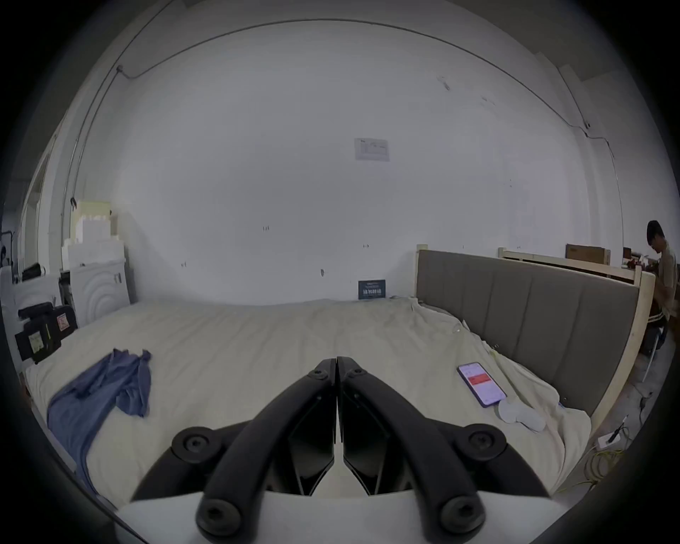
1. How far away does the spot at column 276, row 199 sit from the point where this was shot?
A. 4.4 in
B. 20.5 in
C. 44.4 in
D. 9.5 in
C.
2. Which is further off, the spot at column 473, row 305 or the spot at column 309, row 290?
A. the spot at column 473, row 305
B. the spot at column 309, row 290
B.
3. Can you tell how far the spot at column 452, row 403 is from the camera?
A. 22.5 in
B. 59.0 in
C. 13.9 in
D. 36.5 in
C.
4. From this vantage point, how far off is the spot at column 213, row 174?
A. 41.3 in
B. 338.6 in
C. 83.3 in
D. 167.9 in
A.
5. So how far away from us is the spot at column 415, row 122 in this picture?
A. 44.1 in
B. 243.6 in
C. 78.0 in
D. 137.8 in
A.
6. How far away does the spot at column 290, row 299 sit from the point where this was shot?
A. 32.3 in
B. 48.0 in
B.
